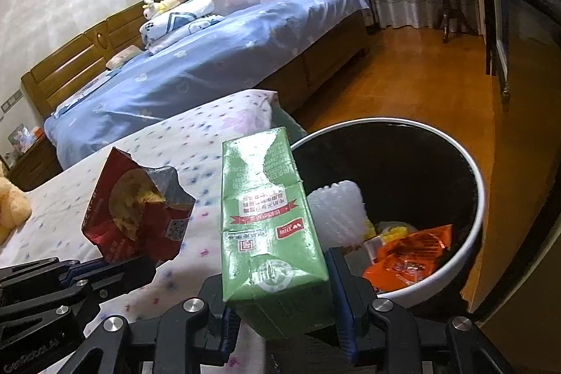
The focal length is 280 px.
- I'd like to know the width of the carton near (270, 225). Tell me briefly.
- The width of the carton near (270, 225) is 32 mm.
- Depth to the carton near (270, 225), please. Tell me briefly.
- In this image, the depth of the carton near (270, 225) is roughly 91 mm.
